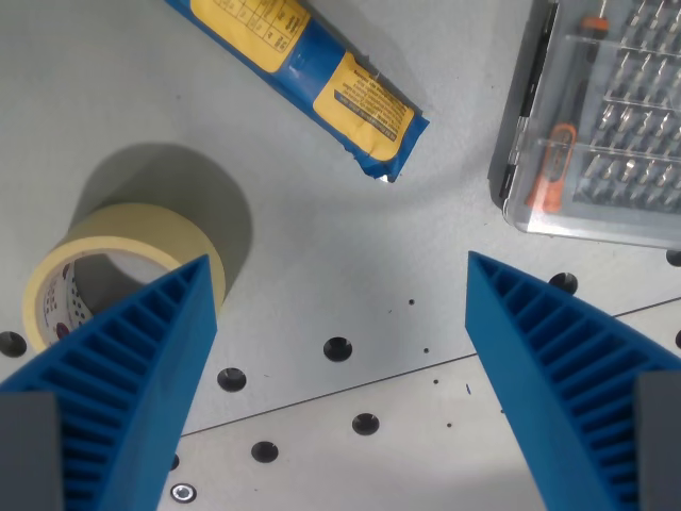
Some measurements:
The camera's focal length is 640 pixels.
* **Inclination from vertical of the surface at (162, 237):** 2 deg
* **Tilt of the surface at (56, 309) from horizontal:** 87 deg
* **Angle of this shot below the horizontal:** 66 deg
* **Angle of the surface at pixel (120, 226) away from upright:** 0 deg
